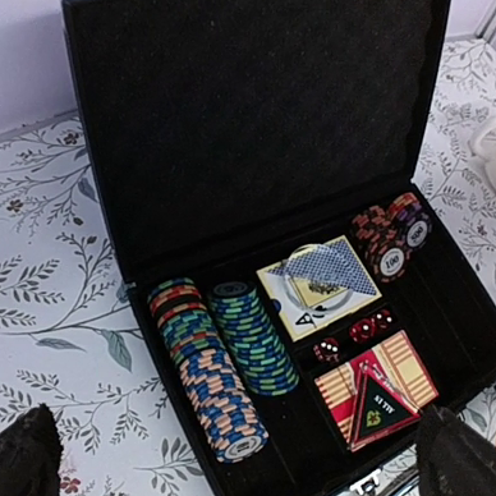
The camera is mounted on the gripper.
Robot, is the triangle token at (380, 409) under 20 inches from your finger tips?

Yes.

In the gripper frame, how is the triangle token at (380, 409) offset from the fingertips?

4.2 inches right; 6.8 inches down; 5.7 inches forward.

